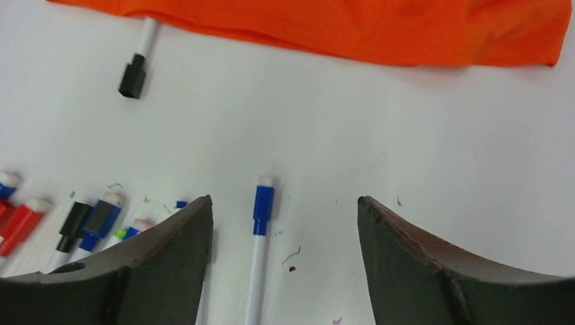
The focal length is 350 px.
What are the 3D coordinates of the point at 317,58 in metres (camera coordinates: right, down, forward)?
(0.024, -0.082, 0.273)

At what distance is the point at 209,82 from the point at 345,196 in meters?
0.14

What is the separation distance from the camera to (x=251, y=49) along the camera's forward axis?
0.28 m

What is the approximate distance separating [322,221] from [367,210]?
0.11 meters

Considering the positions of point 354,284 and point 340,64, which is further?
point 340,64

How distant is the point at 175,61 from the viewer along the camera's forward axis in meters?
0.27

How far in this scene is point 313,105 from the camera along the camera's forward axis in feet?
0.86

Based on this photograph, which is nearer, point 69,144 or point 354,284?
point 354,284

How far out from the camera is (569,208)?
244mm

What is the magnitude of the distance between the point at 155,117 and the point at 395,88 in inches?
7.26

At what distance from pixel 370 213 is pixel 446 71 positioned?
0.20 m

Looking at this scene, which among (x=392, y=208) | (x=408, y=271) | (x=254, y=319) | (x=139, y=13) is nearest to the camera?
(x=408, y=271)

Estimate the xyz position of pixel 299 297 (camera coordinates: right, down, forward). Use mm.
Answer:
(8, 90, 227)

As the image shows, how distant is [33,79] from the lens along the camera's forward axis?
0.876 ft

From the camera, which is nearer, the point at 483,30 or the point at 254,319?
the point at 254,319

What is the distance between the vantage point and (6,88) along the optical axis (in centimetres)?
26.5

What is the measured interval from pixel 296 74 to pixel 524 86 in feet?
0.59

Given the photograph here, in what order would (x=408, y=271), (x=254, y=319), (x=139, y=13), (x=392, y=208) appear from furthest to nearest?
(x=139, y=13)
(x=392, y=208)
(x=254, y=319)
(x=408, y=271)

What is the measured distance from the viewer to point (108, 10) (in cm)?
27.9

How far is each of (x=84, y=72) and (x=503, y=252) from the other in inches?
13.27

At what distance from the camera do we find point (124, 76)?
255 millimetres

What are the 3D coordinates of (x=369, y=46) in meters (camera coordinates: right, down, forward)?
(0.063, -0.089, 0.265)

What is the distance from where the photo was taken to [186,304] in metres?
0.11
